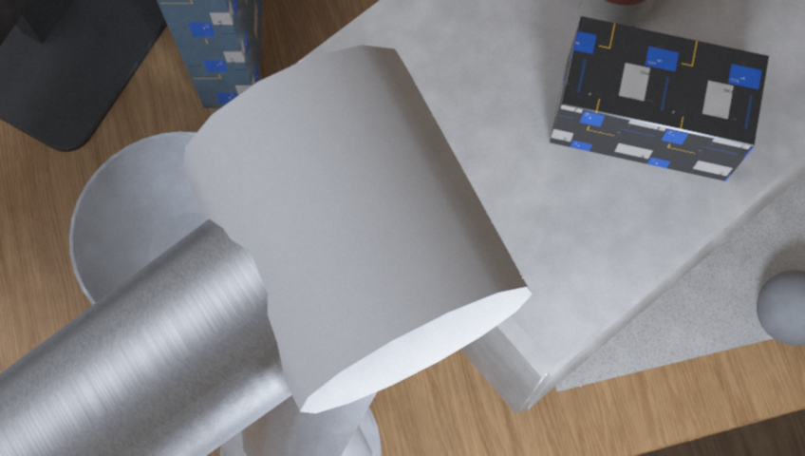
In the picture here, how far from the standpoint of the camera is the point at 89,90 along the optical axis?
1149 mm

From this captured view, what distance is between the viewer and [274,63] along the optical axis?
1167 mm

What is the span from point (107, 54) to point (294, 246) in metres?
0.77

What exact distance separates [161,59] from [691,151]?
0.55m

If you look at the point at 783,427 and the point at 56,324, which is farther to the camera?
the point at 783,427

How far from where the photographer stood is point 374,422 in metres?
1.04

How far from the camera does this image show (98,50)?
116.0 centimetres

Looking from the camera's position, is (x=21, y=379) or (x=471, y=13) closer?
(x=21, y=379)

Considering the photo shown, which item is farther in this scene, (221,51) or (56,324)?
(56,324)

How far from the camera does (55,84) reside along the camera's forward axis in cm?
115.1

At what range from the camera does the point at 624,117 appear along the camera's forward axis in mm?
837

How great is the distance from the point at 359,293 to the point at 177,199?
2.320 feet

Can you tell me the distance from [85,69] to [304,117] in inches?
29.55

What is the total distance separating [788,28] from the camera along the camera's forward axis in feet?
3.09

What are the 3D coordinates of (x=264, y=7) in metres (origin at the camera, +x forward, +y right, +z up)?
(1.183, -0.135, 0.216)

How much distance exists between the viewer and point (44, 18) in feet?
3.74

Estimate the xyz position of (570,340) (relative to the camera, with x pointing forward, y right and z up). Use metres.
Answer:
(0.874, 0.122, -0.082)
